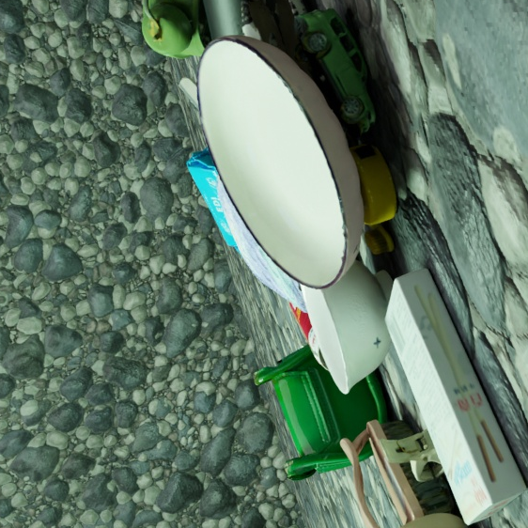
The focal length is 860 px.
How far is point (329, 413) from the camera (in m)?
0.848
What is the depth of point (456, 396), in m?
0.569
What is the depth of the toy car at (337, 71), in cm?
58.4
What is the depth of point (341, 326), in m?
0.668
